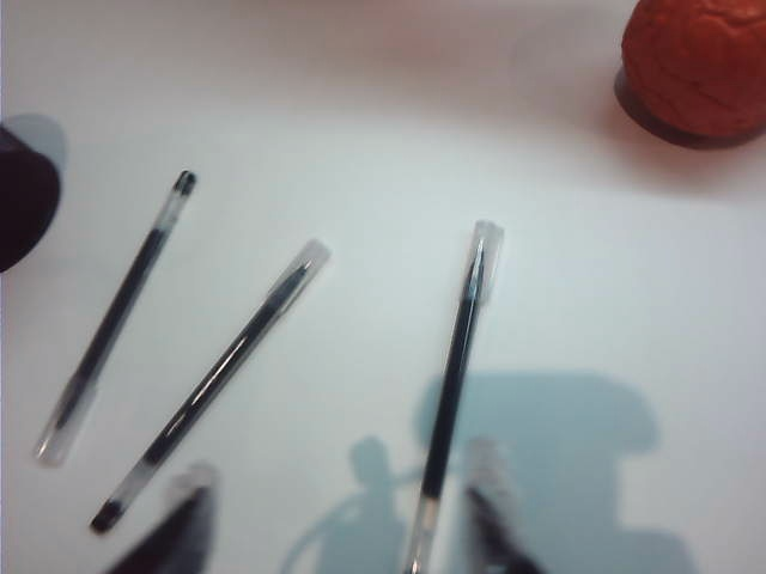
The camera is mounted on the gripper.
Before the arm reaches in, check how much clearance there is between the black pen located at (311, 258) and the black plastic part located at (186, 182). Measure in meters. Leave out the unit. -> 0.079
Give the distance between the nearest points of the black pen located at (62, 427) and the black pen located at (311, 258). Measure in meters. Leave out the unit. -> 0.034
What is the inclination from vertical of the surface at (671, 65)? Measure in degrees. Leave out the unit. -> 10
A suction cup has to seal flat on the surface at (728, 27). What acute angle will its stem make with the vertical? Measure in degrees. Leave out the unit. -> 37
